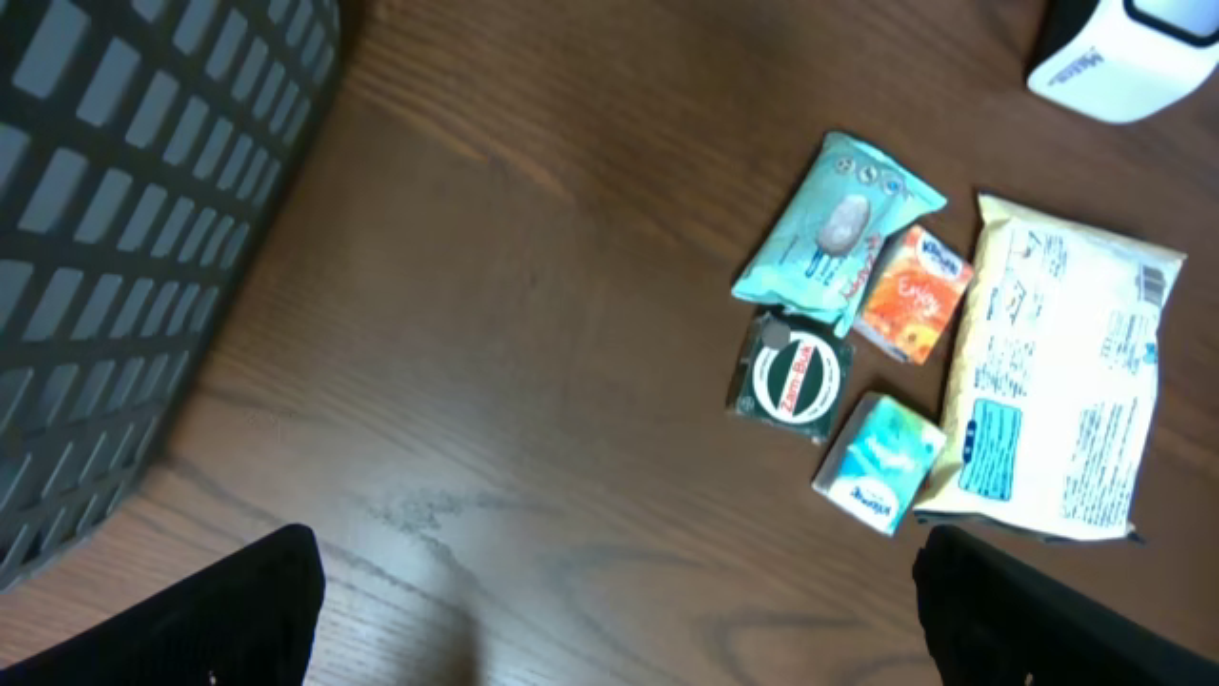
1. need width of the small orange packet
around 53 millimetres
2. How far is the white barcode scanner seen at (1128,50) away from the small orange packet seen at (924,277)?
around 186 millimetres
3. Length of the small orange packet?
around 74 millimetres
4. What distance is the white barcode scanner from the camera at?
around 376 millimetres
